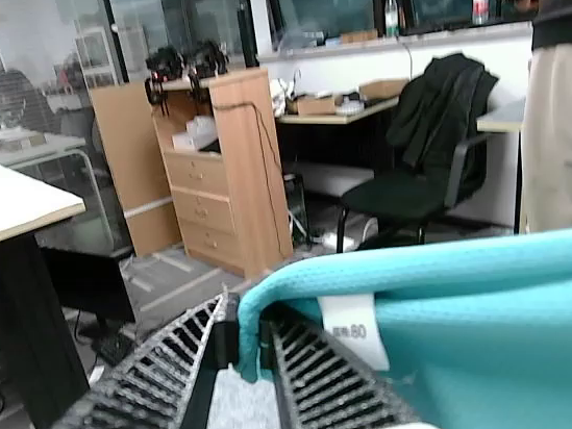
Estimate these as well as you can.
**Question:** What distance is there between the white tag seen at x=352, y=329 and the spot at pixel x=295, y=362? Report lengths in meters. Use a full sentence.
**Answer:** From the white tag seen at x=352, y=329 to the spot at pixel x=295, y=362 it is 0.02 metres.

**Question:** Is the distance from the camera to the spot at pixel x=57, y=399 greater than the distance to the white tag seen at x=352, y=329?
**Answer:** Yes

**Question:** Next: the spot at pixel x=255, y=110 or the spot at pixel x=84, y=14, which is closer to the camera? Use a full sentence.
**Answer:** Of the spot at pixel x=255, y=110 and the spot at pixel x=84, y=14, the shallower in depth is the spot at pixel x=255, y=110.

**Question:** How far apart, point to point, are the spot at pixel x=303, y=26 and the spot at pixel x=84, y=14? Report lengths in meters. Use a full sentence.
**Answer:** The spot at pixel x=84, y=14 lies at a distance from the spot at pixel x=303, y=26 of about 1.25 metres.

**Question:** Given 1 metre, is the spot at pixel x=260, y=27 nearer the camera than that?
**Answer:** No

**Question:** Figure out whether the spot at pixel x=295, y=362 or the spot at pixel x=258, y=232 is nearer the camera. Use a full sentence.
**Answer:** Checking the spot at pixel x=258, y=232 against the spot at pixel x=295, y=362, the one with less depth is the spot at pixel x=295, y=362.

